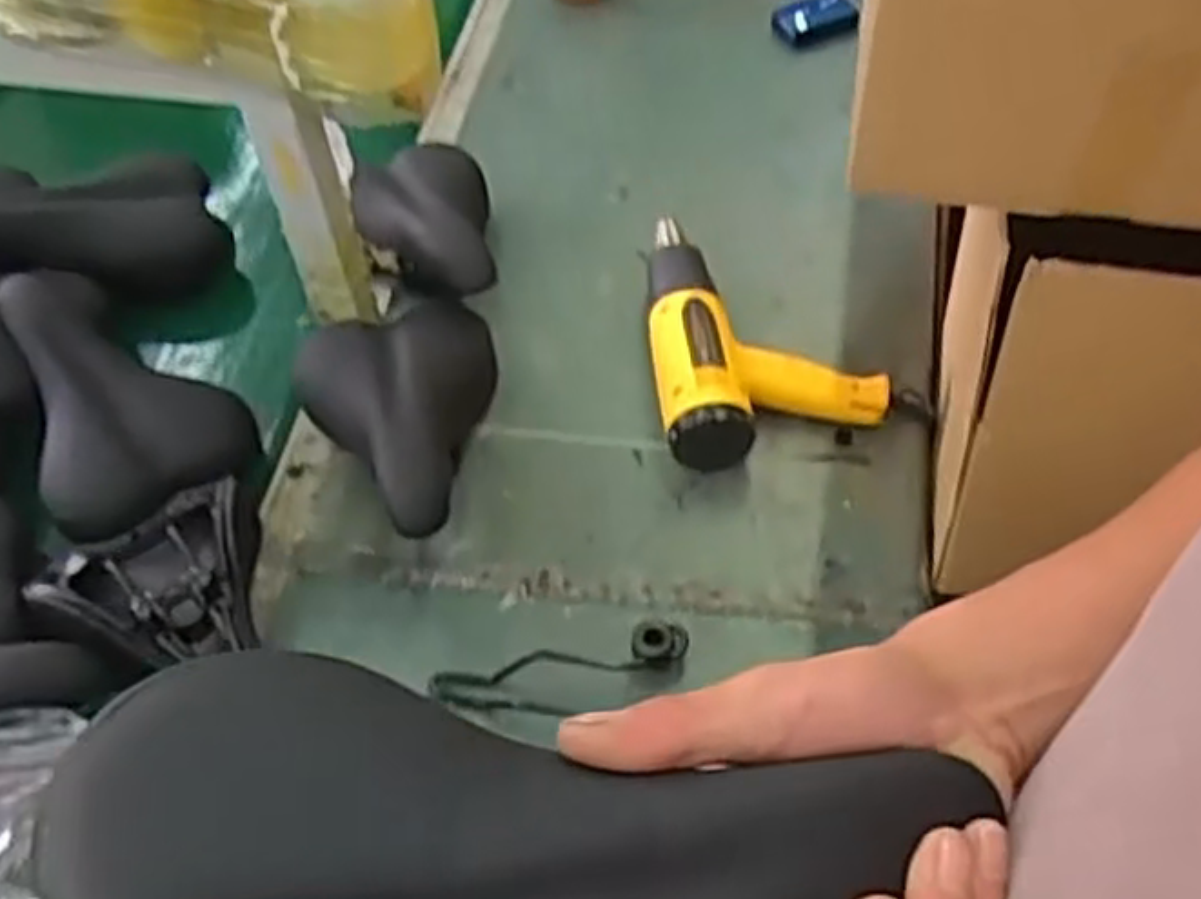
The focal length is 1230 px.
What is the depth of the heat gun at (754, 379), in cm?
109.6
